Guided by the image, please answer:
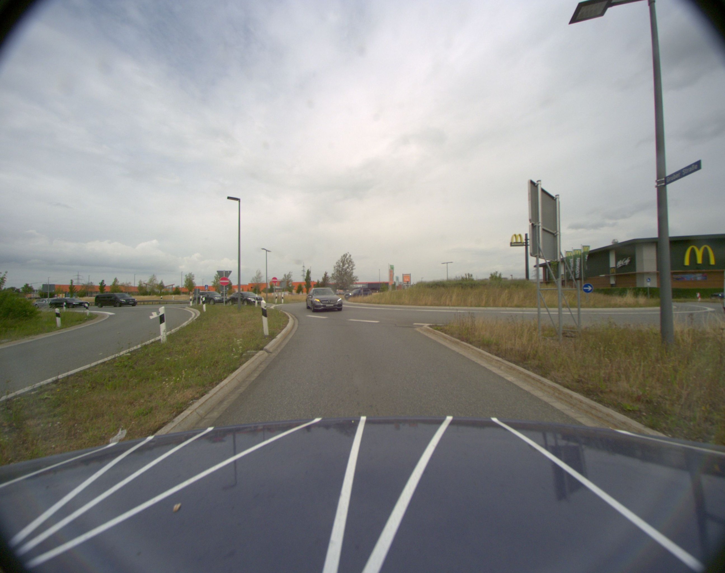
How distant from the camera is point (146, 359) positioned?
6042 mm

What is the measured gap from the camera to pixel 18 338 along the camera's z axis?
426 inches

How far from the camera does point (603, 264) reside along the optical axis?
50274 millimetres

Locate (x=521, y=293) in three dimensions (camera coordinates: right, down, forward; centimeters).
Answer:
(1227, 30, 1982)

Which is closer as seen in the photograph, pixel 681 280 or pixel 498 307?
pixel 498 307

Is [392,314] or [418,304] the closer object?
[392,314]

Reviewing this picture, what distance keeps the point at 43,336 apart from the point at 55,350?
17.6 ft

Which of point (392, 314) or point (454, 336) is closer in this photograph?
point (454, 336)

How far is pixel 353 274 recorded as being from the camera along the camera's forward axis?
60.9m

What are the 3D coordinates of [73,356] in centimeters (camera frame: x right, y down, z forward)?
(-809, 187, 710)

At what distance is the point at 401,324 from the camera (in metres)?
10.5

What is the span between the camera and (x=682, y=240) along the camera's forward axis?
129 feet

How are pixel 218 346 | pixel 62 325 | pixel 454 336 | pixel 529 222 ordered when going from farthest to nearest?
pixel 62 325
pixel 454 336
pixel 218 346
pixel 529 222

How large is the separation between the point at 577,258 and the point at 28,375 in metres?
69.4

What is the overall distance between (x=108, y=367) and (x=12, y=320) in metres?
17.4

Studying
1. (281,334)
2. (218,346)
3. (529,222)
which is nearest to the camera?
(529,222)

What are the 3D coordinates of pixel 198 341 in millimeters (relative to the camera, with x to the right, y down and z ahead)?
(-5148, 1618, 7918)

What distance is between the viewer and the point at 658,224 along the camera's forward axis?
4.66 m

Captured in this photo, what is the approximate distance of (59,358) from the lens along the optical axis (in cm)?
699

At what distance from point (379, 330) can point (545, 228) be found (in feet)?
19.2

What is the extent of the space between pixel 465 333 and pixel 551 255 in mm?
2844

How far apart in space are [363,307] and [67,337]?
15.1 m

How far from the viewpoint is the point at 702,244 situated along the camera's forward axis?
38809 mm
